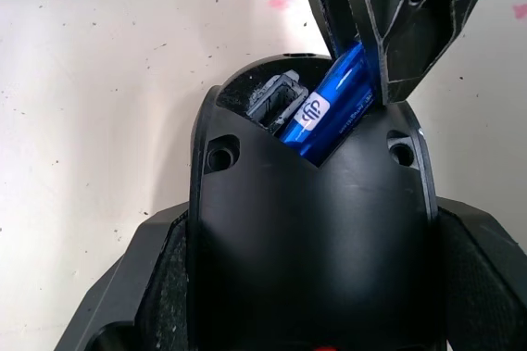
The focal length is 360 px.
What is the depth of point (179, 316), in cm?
7.3
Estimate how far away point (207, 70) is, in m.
0.123
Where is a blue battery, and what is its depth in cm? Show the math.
Location: (332, 110)
Endpoints: (316, 88), (357, 121)
Size in pixels = sqrt((357 - 316)**2 + (121 - 88)**2) = 53 px
True size ~ 1.3 cm
Distance = focal length * true size / size in pixels = 360 * 1.3 / 53 = 8.8 cm
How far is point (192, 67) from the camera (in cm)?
12.4
